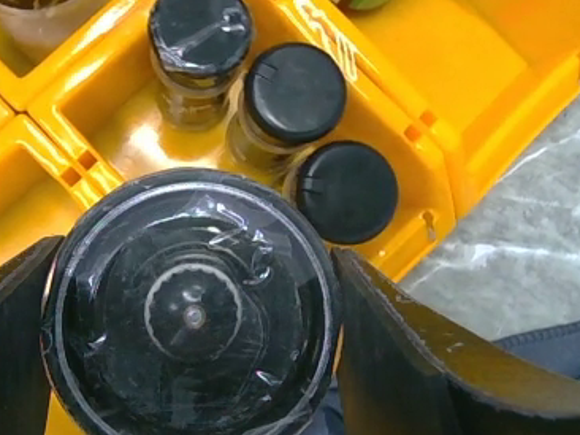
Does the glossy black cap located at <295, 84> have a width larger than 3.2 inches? nope
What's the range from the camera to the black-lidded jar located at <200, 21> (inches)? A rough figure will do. 9 inches
